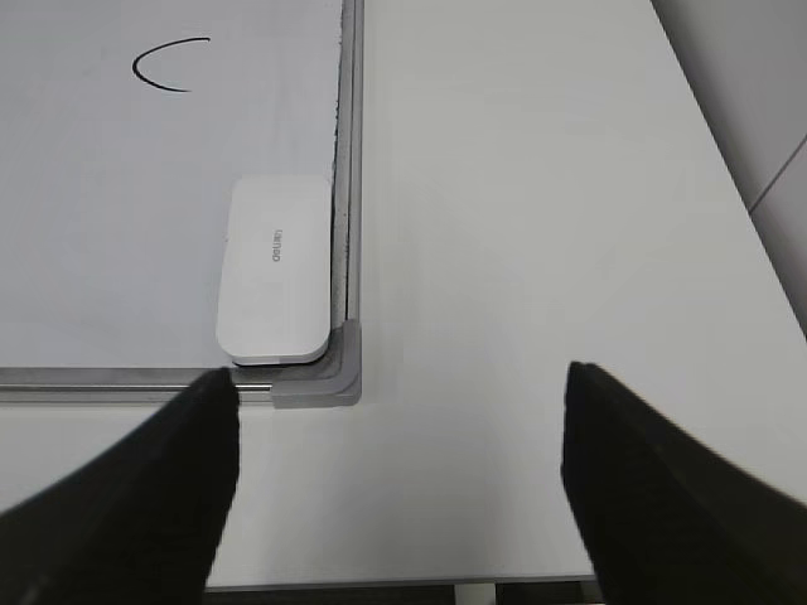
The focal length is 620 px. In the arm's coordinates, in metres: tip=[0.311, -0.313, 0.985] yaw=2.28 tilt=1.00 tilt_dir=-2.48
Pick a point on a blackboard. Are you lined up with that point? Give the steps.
Blackboard: at (151, 189)
Going straight down, the gripper lands at: (366, 567)
Error right in the picture ~ -0.146 m
Error up in the picture ~ 0.234 m
Picture right, in the arm's axes = (cos(yaw), sin(yaw)) = (cos(2.28), sin(2.28)) = (-0.651, 0.759)
Picture up, in the arm's axes = (-sin(yaw), cos(yaw)) = (-0.759, -0.651)
Move = error right * picture right + error up * picture up = -0.146 * (-0.651, 0.759) + 0.234 * (-0.759, -0.651) = (-0.083, -0.263) m
Goal = tip + move = (0.311, -0.313) + (-0.083, -0.263) = (0.228, -0.576) m
Distance to move = sqrt((-0.083)**2 + (-0.263)**2) = 0.276 m
Lined up (within 0.02 m)? 0.276 >= 0.02, so no
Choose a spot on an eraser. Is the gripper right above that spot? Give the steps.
Eraser: at (274, 269)
Going straight down, the gripper lands at: (366, 567)
Error right in the picture ~ -0.055 m
Error up in the picture ~ 0.150 m
Picture right, in the arm's axes = (cos(yaw), sin(yaw)) = (cos(2.28), sin(2.28)) = (-0.651, 0.759)
Picture up, in the arm's axes = (-sin(yaw), cos(yaw)) = (-0.759, -0.651)
Move = error right * picture right + error up * picture up = -0.055 * (-0.651, 0.759) + 0.150 * (-0.759, -0.651) = (-0.078, -0.139) m
Goal = tip + move = (0.311, -0.313) + (-0.078, -0.139) = (0.233, -0.452) m
Distance to move = sqrt((-0.078)**2 + (-0.139)**2) = 0.159 m
Lined up (within 0.02 m)? 0.159 >= 0.02, so no
